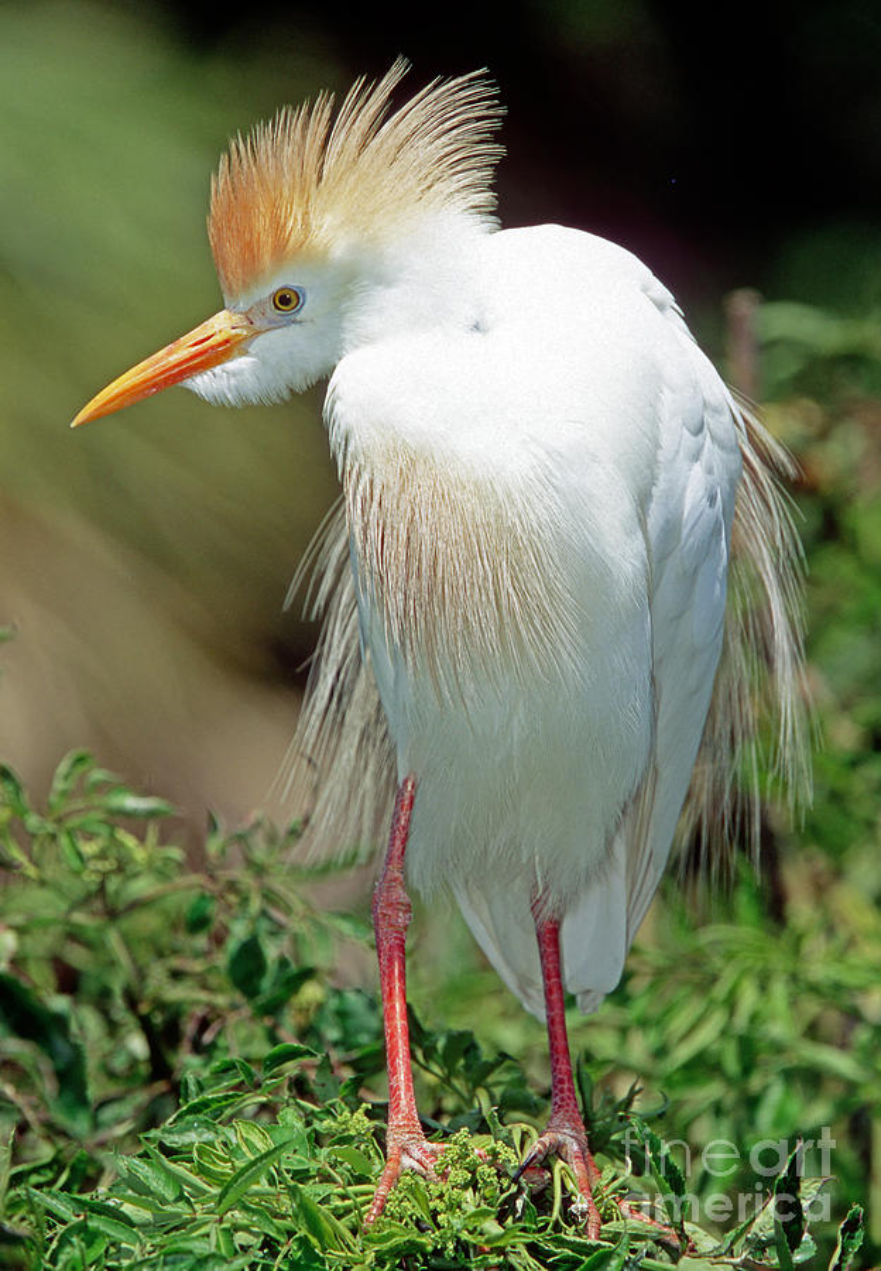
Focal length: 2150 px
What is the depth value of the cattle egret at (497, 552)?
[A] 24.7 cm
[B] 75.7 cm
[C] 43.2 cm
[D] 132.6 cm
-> [B] 75.7 cm
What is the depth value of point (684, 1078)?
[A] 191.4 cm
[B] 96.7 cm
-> [B] 96.7 cm
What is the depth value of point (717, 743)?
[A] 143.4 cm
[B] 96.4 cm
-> [B] 96.4 cm
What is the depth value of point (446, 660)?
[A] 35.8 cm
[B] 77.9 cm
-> [B] 77.9 cm
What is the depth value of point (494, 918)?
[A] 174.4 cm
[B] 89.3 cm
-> [B] 89.3 cm
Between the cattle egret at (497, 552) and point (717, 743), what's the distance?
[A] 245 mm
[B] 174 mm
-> [A] 245 mm
